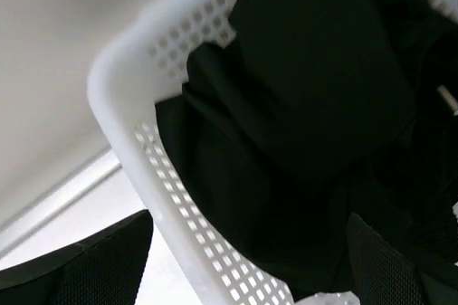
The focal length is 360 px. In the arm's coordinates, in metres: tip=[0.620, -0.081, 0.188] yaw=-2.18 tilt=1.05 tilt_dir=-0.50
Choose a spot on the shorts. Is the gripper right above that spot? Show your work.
Shorts: pixel (327, 114)
Going straight down, the gripper lands at: (275, 225)
Error right in the picture ~ 0.034 m
Error up in the picture ~ 0.058 m
Picture right, in the arm's axes = (cos(yaw), sin(yaw)) = (cos(-2.18), sin(-2.18)) = (-0.572, -0.820)
Picture up, in the arm's axes = (-sin(yaw), cos(yaw)) = (0.820, -0.572)
Move = error right * picture right + error up * picture up = 0.034 * (-0.572, -0.820) + 0.058 * (0.820, -0.572) = (0.028, -0.061) m
New position = tip + move = (0.620, -0.081) + (0.028, -0.061) = (0.648, -0.142) m
Distance to move = sqrt(0.028**2 + (-0.061)**2) = 0.067 m
Lined up (within 0.02 m)? 0.067 >= 0.02, so no
